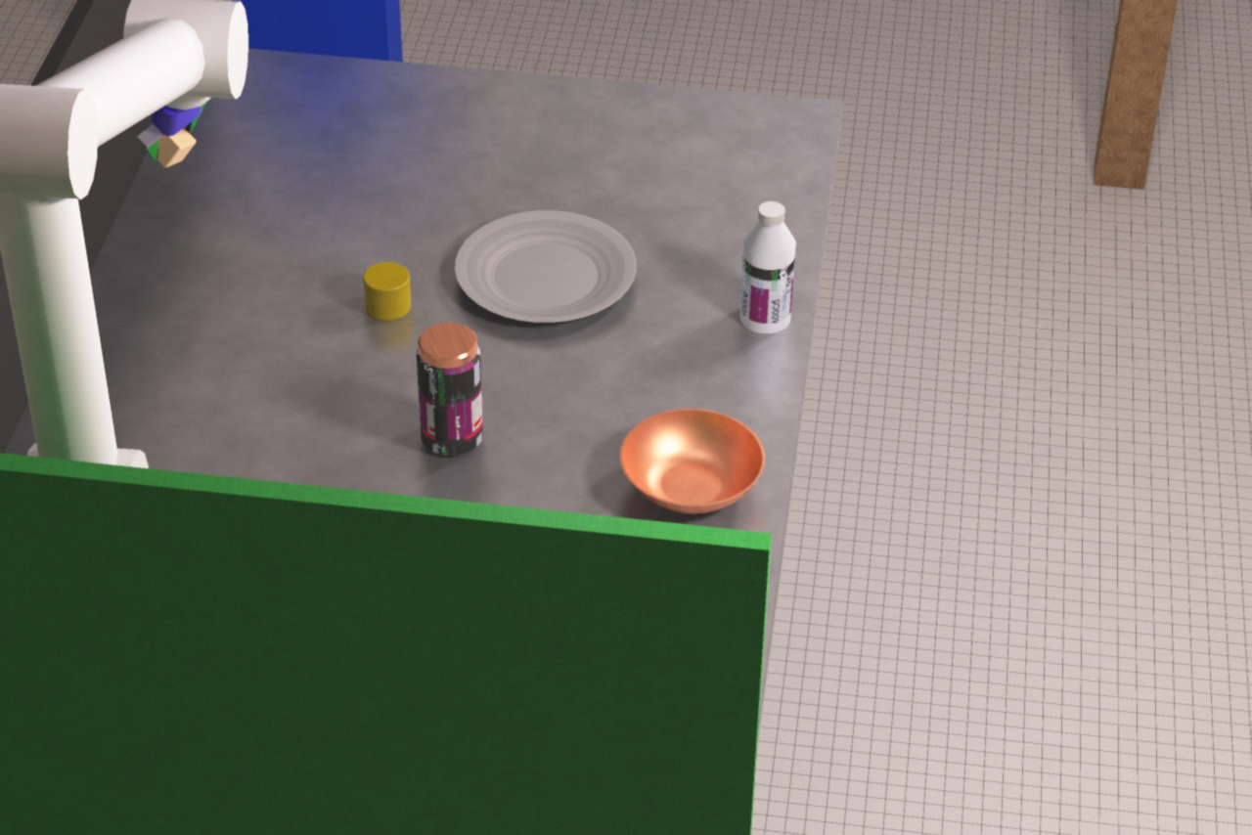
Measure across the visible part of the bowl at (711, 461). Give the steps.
Actual size ≈ 15.7 cm
Opposite edges: (620, 461), (764, 461)
Apparent size = 764 - 620 = 144 px
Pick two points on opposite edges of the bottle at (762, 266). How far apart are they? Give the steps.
Actual size ≈ 5.9 cm
Opposite edges: (742, 266), (793, 268)
Apparent size = sqrt((793 - 742)^2 + (268 - 266)^2) = 51 px
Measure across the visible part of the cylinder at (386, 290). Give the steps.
Actual size ≈ 6.9 cm
Opposite edges: (385, 262), (388, 319)
Apparent size = sqrt((388 - 385)^2 + (319 - 262)^2) = 57 px
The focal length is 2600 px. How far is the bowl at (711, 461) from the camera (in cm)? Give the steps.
Distance from the camera = focal length * actual size / apparent size = 2600 * 15.7 / 144 = 283.5 cm
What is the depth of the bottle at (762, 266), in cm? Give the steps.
Distance from the camera = focal length * actual size / apparent size = 2600 * 5.9 / 51 = 300.8 cm
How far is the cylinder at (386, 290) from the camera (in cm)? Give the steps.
Distance from the camera = focal length * actual size / apparent size = 2600 * 6.9 / 57 = 314.7 cm
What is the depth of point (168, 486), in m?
2.147
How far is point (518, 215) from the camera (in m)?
3.201
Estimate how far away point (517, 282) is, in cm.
312.6
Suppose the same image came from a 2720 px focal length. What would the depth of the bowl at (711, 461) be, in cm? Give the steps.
Distance from the camera = focal length * actual size / apparent size = 2720 * 15.7 / 144 = 296.6 cm
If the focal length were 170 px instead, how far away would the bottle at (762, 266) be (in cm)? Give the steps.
Distance from the camera = focal length * actual size / apparent size = 170 * 5.9 / 51 = 19.7 cm
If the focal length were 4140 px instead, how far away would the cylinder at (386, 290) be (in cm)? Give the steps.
Distance from the camera = focal length * actual size / apparent size = 4140 * 6.9 / 57 = 501.2 cm
